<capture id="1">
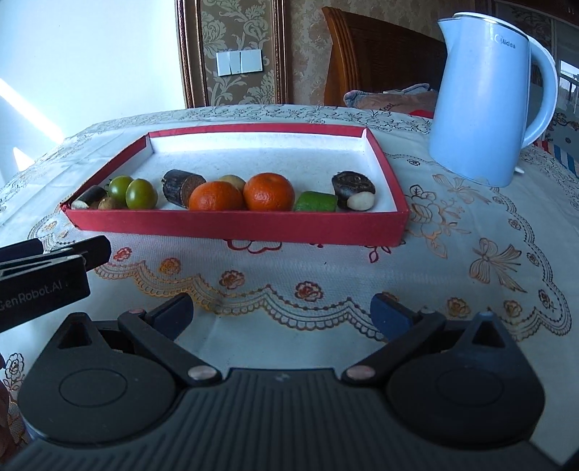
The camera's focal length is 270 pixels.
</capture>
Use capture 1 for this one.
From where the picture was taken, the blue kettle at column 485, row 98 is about 23.3 centimeters away.
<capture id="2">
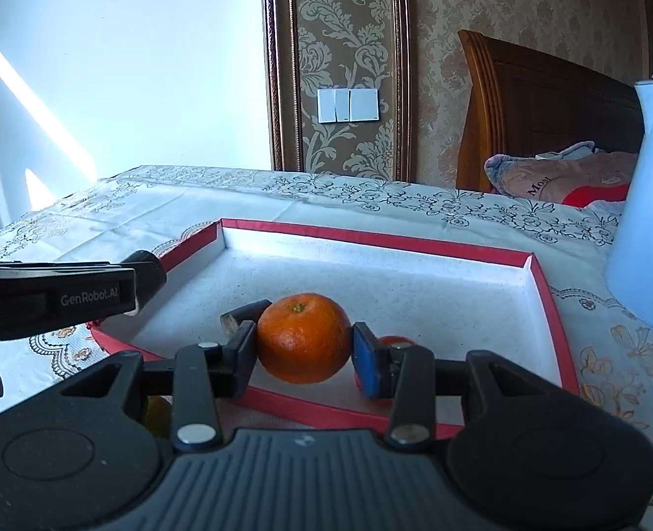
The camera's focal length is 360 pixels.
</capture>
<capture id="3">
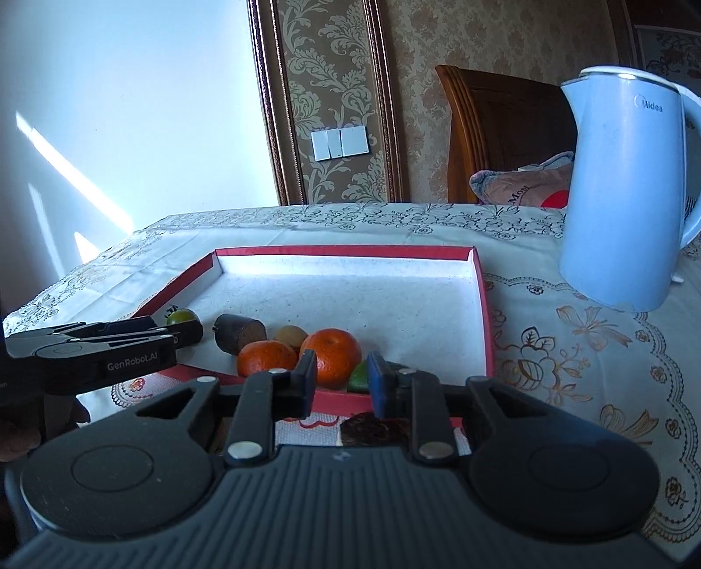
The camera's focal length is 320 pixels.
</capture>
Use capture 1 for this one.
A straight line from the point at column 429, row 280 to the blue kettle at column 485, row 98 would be 25.5 centimeters long.
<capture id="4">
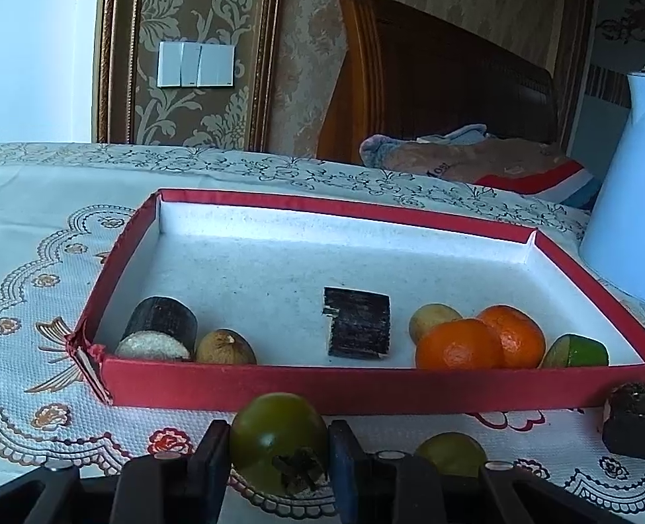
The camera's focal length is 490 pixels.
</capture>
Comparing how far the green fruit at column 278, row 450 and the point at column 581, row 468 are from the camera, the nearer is the green fruit at column 278, row 450.
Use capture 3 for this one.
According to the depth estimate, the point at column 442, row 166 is 113.4 centimeters from the camera.
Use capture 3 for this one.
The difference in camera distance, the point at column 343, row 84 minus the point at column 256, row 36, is 15.4 centimeters.
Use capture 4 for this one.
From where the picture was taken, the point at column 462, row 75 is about 156.3 centimeters away.
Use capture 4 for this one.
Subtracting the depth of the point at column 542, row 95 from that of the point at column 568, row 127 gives 79.1 centimeters.
